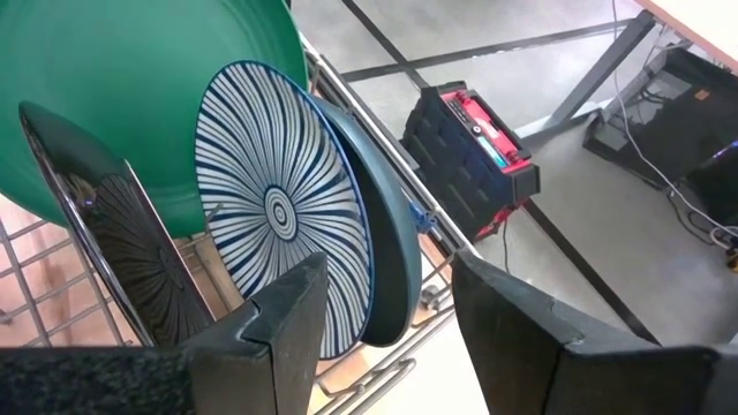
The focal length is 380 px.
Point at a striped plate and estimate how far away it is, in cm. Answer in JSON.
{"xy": [278, 208], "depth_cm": 27.8}
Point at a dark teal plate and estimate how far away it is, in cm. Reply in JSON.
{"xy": [391, 247], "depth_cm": 19.8}
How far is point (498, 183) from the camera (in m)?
1.216
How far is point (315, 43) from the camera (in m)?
1.973
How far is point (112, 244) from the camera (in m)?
0.142
